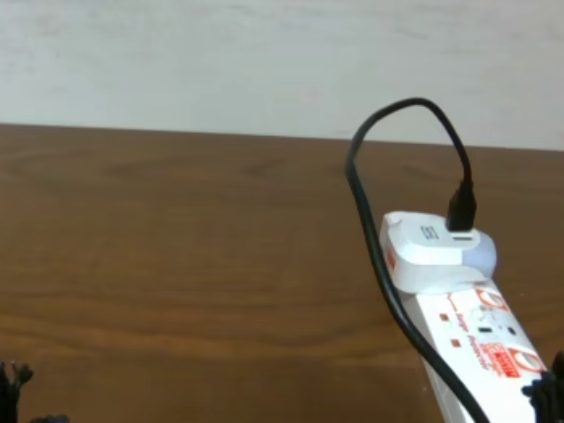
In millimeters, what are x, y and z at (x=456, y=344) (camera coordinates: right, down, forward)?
(102, 78, 307)

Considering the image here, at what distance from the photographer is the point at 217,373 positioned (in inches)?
12.01

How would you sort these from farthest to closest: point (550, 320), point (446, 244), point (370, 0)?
point (370, 0) → point (550, 320) → point (446, 244)

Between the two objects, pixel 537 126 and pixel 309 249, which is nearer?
pixel 309 249

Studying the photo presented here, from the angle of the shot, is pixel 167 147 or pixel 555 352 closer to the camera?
pixel 555 352

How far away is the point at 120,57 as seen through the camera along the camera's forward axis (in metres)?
0.567

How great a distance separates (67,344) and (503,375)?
0.832ft

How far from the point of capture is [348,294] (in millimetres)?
373

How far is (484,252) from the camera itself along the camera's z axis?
13.46 inches

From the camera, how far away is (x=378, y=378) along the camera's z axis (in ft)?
1.015

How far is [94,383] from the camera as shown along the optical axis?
0.292 m

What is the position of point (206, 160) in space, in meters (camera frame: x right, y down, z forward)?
(-0.080, -0.053, 0.547)

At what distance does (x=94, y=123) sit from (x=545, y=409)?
58.8 cm

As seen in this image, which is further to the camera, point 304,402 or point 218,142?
point 218,142

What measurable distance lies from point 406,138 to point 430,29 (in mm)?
125

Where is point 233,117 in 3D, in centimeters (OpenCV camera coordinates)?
(-5.6, -10.9, 60.9)

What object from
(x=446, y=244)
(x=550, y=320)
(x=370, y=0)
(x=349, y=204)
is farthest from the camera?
(x=370, y=0)

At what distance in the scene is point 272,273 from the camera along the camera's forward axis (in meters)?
0.389

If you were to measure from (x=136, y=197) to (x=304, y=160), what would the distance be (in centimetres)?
18.3

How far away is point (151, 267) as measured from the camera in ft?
1.272

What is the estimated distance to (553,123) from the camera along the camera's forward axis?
2.080ft

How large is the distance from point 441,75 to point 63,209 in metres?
0.425

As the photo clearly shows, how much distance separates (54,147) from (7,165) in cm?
5.6
